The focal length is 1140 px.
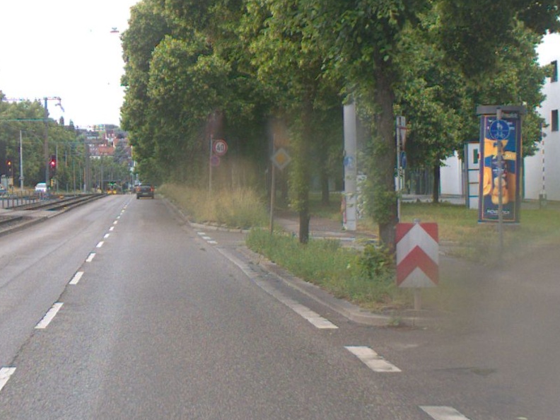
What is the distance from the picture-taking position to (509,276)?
20.6 m

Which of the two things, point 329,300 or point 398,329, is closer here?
point 398,329

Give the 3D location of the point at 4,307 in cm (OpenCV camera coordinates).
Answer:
(-342, 117, 1395)

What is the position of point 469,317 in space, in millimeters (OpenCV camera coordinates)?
(2124, 1156, 13168)

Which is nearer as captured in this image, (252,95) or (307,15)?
(307,15)

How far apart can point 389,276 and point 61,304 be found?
4.69 meters

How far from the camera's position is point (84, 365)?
970 cm

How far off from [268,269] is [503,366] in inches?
457

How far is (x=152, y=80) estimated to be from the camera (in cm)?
4983

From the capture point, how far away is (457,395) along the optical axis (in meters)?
8.70

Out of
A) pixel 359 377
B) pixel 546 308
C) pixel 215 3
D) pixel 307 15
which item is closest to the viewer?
pixel 359 377

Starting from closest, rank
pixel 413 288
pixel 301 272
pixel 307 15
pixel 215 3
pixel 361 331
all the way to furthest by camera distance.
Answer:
pixel 361 331, pixel 413 288, pixel 307 15, pixel 301 272, pixel 215 3

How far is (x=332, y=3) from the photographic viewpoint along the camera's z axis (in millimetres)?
16936

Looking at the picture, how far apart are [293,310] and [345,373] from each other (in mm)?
4803

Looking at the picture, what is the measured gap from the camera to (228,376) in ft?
30.3

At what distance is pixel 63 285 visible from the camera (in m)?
17.4

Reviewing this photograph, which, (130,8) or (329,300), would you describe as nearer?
(329,300)

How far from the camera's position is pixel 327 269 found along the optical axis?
18.9 meters

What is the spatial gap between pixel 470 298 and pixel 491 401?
231 inches

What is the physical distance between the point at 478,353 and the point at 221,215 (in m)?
32.7

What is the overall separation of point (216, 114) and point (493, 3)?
121ft

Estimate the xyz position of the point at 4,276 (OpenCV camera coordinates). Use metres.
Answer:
(-4.54, 1.06, 18.56)

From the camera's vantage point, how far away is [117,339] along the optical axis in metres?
11.4
